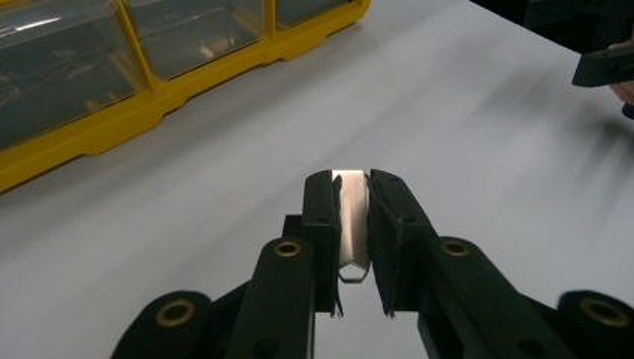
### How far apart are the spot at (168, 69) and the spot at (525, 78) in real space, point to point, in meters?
Just about 0.362 meters.

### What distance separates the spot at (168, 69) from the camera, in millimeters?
Approximately 253 millimeters.

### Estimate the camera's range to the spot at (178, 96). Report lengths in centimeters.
26.1 centimeters.

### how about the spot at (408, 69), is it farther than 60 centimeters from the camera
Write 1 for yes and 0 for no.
0

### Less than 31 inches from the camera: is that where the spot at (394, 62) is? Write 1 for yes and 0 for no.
1

